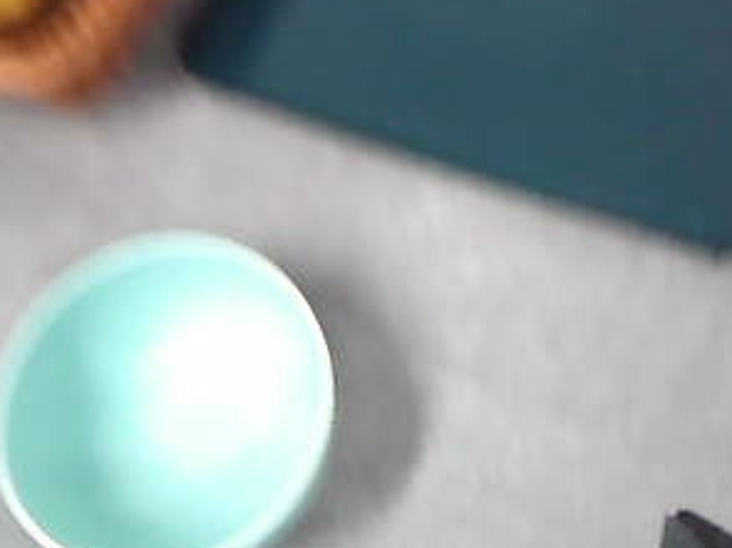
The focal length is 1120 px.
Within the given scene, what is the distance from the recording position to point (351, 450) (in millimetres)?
405

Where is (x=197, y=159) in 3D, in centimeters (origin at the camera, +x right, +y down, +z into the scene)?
(-7.2, -4.9, 47.5)

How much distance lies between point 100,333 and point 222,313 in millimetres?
46

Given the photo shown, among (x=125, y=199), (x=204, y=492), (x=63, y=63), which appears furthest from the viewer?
(x=125, y=199)

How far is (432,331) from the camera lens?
42.1 centimetres

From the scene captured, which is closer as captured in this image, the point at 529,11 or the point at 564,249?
the point at 564,249

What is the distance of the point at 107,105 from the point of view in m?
0.497

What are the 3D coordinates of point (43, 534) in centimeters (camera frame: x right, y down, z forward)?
(-10.2, 8.3, 34.5)

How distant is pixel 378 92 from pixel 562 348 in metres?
0.134

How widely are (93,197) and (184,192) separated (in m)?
0.042

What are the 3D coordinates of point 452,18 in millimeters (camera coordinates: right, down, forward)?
(36, -108, 479)

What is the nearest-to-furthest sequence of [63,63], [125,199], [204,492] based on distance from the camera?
[204,492], [63,63], [125,199]

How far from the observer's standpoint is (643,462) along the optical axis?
1.267 ft

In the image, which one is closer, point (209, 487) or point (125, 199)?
point (209, 487)

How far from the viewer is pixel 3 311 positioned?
45.8cm

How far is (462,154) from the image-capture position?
44.7cm

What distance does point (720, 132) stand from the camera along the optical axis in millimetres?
432

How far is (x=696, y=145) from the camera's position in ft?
1.417

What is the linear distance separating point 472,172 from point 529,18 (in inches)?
2.93

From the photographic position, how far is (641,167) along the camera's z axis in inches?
16.98

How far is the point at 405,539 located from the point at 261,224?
14.2cm

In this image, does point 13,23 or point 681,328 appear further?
point 13,23

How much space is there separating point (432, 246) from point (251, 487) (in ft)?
0.380
